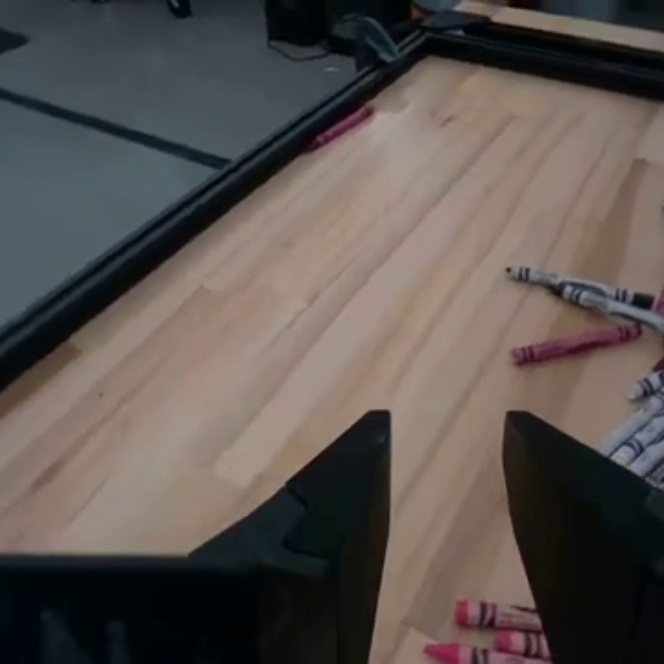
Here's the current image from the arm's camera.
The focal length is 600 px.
Input: Under the convention that brightness falls off with distance from the lens in a depth image, which object shows up more dimly, the pink crayon at (478, 615) or the pink-red crayon at (613, 334)?
Output: the pink-red crayon
Input: A pointer held at the pink crayon at (478, 615) should indicate the pink-red crayon at (613, 334). Which way in the image does it aim horizontally, right or left?
Output: right
Input: When laying out callouts, which side of the pink-red crayon at (613, 334), left or right, is nearer the gripper?
Output: left
Input: Which direction should the pink-red crayon at (613, 334) be pushed, toward the camera or away from the camera, so it ends up the same distance from the lens as the pink crayon at (478, 615)?
Output: toward the camera
Input: Left or right: which direction should I push the pink crayon at (478, 615) to widen its gap from the photo's centre line?
Output: right
Input: If the picture loses rows of pixels from its bottom, does the pink crayon at (478, 615) outlast the pink-red crayon at (613, 334)?
Output: no
